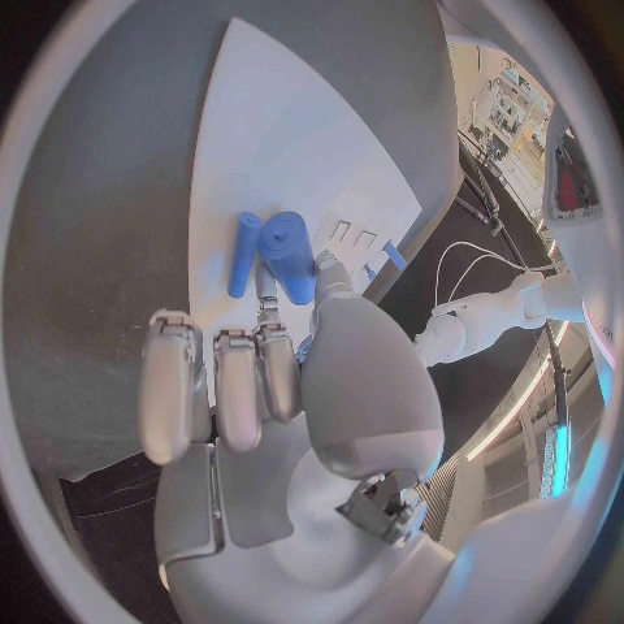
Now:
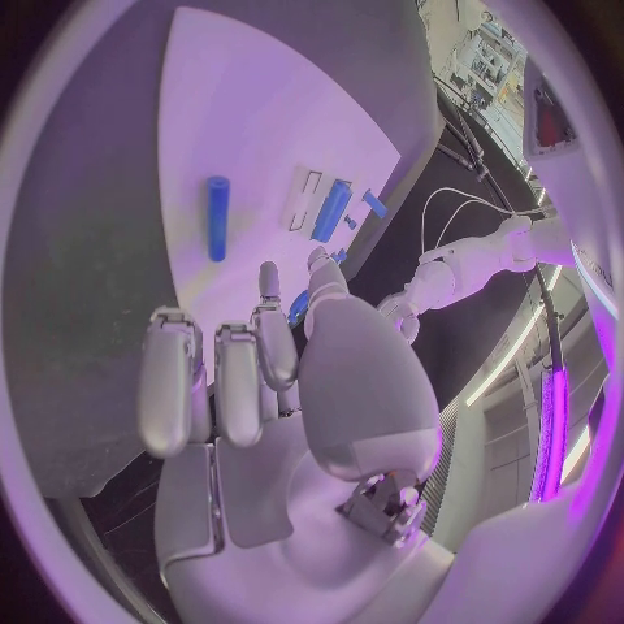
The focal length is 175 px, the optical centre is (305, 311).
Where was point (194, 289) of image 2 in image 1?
[209, 319]
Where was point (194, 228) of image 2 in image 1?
[218, 259]
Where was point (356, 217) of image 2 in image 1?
[375, 266]
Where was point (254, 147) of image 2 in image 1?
[288, 189]
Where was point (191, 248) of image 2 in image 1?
[212, 279]
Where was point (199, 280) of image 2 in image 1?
[216, 311]
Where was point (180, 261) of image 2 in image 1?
[198, 290]
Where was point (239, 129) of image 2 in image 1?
[277, 168]
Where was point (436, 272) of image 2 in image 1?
[447, 326]
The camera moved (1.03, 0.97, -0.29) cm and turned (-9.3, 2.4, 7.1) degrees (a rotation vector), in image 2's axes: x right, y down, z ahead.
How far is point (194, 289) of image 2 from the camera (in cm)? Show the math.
In image 1: (209, 319)
Lens distortion: too large to triangulate
Estimated depth: about 13.9 cm
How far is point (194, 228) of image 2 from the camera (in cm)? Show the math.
In image 1: (218, 259)
Lens distortion: too large to triangulate
Estimated depth: about 10.3 cm
